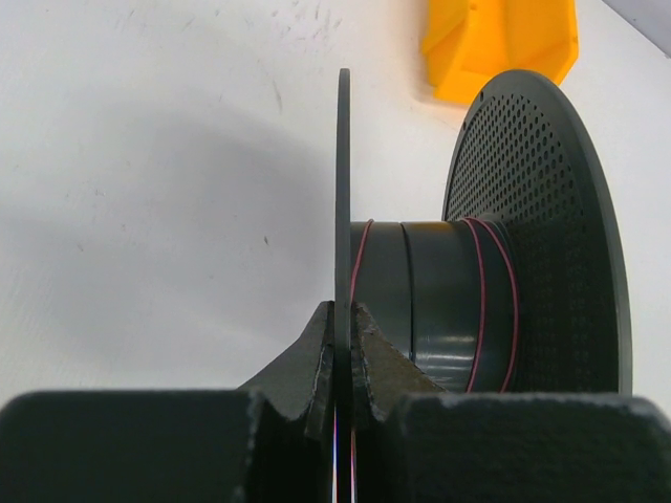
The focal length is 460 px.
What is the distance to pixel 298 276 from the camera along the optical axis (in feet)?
1.225

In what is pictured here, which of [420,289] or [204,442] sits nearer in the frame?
[204,442]

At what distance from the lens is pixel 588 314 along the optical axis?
115 mm

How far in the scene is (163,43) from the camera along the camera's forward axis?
35.4cm

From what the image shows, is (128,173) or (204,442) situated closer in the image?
(204,442)

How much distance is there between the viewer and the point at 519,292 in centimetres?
15.3

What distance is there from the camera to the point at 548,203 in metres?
0.134

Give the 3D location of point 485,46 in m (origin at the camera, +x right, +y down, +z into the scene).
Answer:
(0.154, -0.209, 0.458)

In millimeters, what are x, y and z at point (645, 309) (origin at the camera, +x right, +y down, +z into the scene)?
(363, 68, 513)

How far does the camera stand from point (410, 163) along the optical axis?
418 mm

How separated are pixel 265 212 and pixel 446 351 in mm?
243

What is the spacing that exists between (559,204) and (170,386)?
0.976ft

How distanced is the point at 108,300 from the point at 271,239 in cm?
12.5

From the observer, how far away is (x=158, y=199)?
0.343m

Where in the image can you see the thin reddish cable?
(481, 293)

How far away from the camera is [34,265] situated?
0.312 meters

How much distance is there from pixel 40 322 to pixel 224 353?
12.4cm

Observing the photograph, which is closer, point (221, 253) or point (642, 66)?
point (221, 253)
